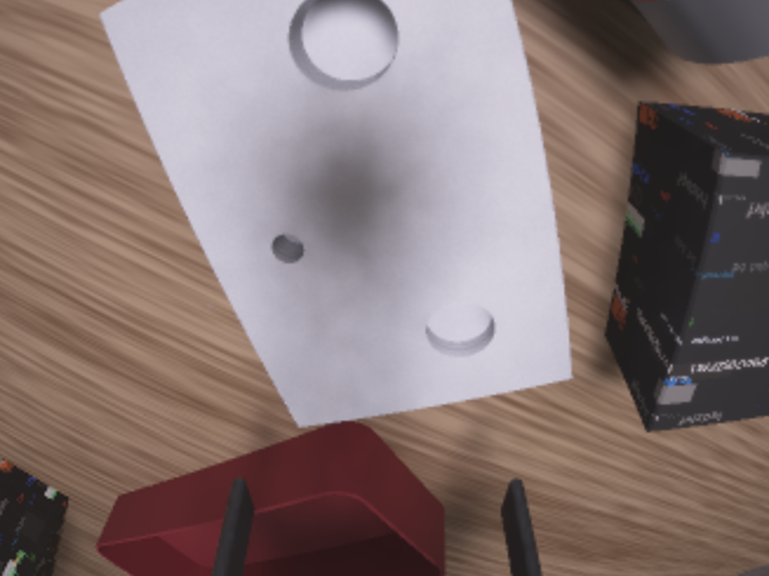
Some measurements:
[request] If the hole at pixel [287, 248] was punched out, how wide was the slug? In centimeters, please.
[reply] about 0.8 centimetres
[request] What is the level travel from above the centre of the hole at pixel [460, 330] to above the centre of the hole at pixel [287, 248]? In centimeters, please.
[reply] about 4.8 centimetres
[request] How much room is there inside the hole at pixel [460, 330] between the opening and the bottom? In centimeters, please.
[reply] about 0.7 centimetres
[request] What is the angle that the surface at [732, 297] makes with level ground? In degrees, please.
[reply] about 0°
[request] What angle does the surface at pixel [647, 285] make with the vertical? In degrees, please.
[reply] about 0°
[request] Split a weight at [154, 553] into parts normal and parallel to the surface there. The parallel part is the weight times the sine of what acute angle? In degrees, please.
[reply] about 89°
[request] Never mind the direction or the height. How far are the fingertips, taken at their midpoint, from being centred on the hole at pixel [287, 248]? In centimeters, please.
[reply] about 6.7 centimetres
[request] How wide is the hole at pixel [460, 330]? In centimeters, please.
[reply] about 1.8 centimetres
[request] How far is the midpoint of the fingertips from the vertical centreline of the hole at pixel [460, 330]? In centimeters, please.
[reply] about 4.6 centimetres
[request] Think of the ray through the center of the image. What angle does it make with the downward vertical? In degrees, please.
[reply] about 32°
